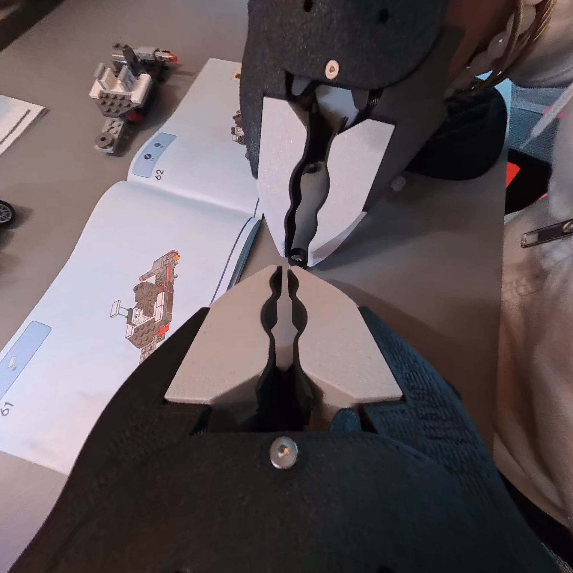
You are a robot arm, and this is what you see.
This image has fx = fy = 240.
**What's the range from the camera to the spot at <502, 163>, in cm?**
approximately 22.2cm

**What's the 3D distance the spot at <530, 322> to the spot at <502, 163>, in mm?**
approximately 159mm

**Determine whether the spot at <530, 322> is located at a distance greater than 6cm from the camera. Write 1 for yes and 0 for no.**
1

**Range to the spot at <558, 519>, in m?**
approximately 0.166m

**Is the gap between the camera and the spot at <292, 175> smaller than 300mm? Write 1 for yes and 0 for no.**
1

